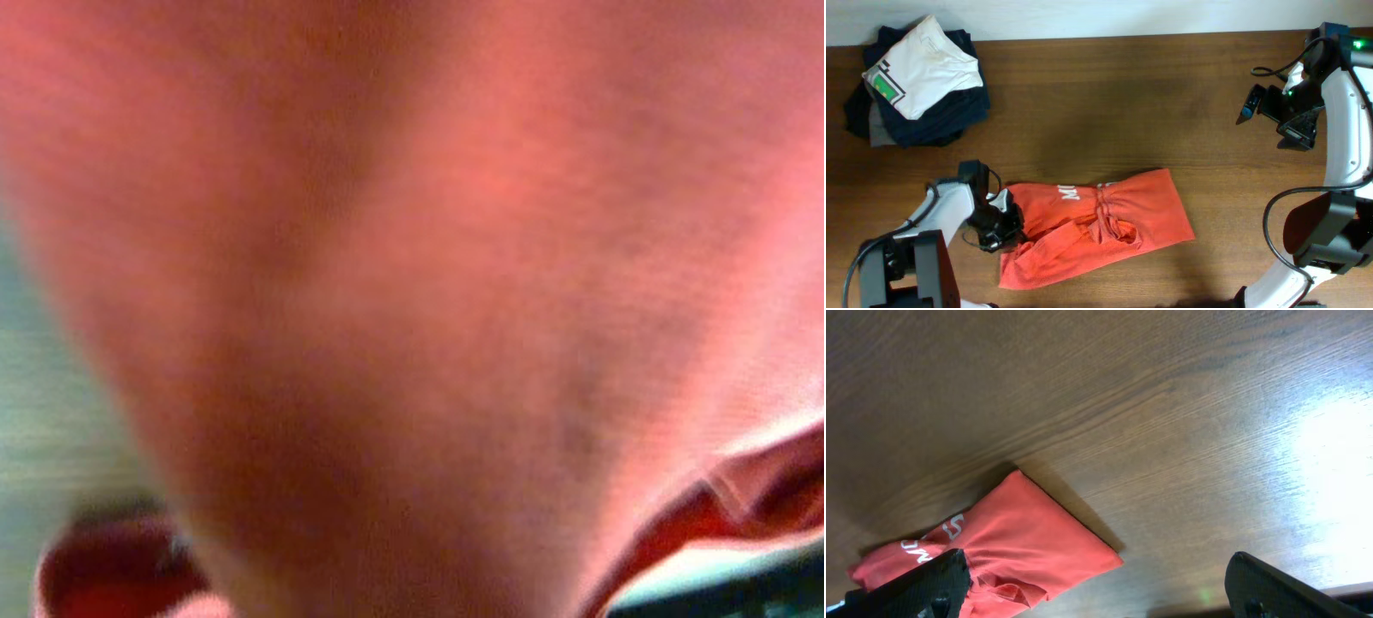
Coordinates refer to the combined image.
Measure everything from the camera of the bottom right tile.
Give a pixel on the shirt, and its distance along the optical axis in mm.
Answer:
(1014,531), 336 mm

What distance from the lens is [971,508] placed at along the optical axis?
1.132 ft

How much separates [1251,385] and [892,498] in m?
0.473

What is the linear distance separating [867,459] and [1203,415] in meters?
0.425

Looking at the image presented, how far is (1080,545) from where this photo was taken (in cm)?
34.0

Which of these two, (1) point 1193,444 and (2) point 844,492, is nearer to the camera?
(1) point 1193,444

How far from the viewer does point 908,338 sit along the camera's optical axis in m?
0.279

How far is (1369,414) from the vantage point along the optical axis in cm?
23.1

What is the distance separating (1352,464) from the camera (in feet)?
0.828

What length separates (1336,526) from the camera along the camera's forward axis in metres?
0.285

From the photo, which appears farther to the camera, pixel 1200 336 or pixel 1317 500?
pixel 1317 500

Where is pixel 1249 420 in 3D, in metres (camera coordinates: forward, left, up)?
(0.252, -0.139, 0.039)

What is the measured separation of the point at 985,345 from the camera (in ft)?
0.877

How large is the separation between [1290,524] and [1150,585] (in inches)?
7.45

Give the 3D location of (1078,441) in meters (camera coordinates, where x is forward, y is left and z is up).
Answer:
(0.296, 0.020, 0.023)

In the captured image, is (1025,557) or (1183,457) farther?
(1025,557)

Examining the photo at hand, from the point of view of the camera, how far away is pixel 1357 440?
243 mm

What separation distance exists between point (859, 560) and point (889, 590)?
0.586 m
